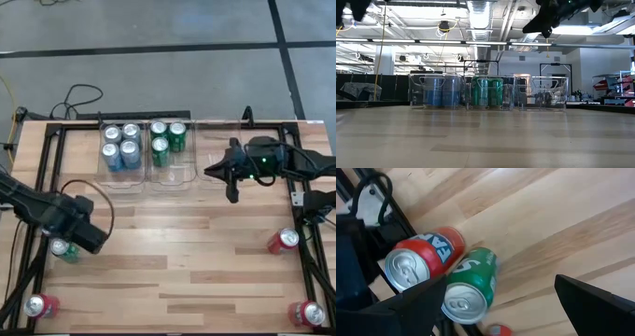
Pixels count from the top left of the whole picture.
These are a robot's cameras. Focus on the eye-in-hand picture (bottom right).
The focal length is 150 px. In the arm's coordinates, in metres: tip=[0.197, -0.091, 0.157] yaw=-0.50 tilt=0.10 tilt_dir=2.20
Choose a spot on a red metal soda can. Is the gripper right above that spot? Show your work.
Red metal soda can: at (422, 258)
Where the gripper would land: (501, 236)
Offset right in the picture: about -0.084 m
Offset up in the picture: about -0.003 m
Picture right, in the arm's axes = (cos(yaw), sin(yaw)) = (cos(-0.50), sin(-0.50)) = (0.878, -0.479)
Picture up, in the arm's axes = (-sin(yaw), cos(yaw)) = (0.479, 0.878)
Move = offset right * picture right + offset up * picture up = -0.084 * (0.878, -0.479) + (-0.003) * (0.479, 0.878) = (-0.075, 0.038) m
Target = tip + move = (0.197, -0.091) + (-0.075, 0.038) = (0.122, -0.053) m
Length of the move = sqrt((-0.075)^2 + 0.038^2) = 0.084 m
Lined up (within 0.02 m)? 0.084 >= 0.02, so no
